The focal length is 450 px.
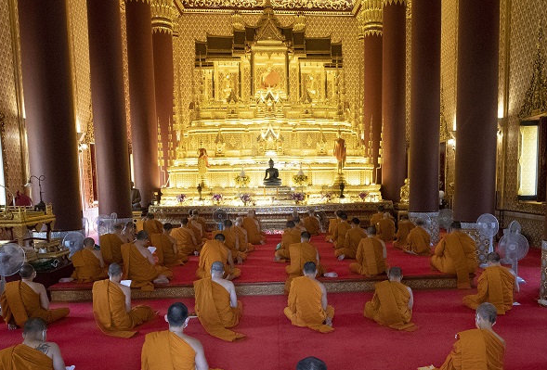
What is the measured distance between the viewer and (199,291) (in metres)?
5.64

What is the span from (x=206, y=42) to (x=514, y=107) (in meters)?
12.9

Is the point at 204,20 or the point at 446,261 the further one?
the point at 204,20

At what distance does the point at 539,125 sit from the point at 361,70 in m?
10.3

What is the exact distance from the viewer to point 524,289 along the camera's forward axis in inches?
285

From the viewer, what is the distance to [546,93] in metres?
11.1

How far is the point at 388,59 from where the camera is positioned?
15.1 m

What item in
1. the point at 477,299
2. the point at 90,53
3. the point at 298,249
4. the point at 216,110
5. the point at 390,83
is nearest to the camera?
the point at 477,299

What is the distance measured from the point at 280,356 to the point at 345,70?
18417 millimetres

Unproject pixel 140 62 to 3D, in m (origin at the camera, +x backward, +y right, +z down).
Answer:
(-15.59, -4.46, -4.10)

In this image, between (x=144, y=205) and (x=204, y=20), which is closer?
(x=144, y=205)

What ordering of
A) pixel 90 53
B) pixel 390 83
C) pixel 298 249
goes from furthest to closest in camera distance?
pixel 390 83
pixel 90 53
pixel 298 249

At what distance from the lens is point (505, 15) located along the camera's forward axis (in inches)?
513

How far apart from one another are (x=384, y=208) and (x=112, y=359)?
1042cm

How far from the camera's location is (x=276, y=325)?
582 cm

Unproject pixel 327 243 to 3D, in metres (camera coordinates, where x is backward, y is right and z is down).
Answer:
(-11.65, 1.41, 1.54)

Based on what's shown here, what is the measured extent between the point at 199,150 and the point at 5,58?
6626 mm

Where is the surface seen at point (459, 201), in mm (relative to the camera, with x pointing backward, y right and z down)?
(-9515, 3977, 365)

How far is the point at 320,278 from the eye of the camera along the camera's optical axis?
757 cm

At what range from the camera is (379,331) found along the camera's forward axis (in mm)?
5459

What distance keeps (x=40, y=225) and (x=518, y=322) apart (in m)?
8.57

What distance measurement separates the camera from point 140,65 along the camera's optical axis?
15630mm

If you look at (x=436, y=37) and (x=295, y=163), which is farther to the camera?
(x=295, y=163)
